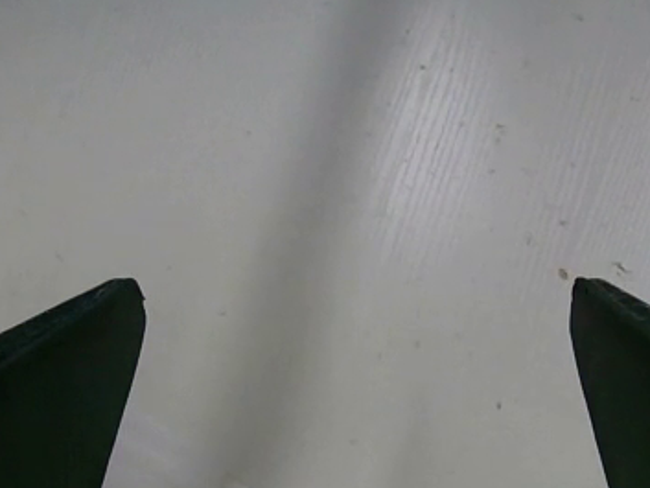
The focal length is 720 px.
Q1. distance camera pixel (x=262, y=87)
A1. ~39 centimeters

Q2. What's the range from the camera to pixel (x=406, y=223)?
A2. ~36 centimeters

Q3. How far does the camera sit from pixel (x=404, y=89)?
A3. ~37 centimeters

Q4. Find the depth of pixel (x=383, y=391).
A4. ~36 centimeters

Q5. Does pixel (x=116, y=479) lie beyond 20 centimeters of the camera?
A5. yes

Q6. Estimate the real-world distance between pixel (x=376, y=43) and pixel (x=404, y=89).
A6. ~3 centimeters

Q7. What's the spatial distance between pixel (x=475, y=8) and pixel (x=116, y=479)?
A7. ~31 centimeters

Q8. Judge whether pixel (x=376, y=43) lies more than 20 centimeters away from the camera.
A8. yes

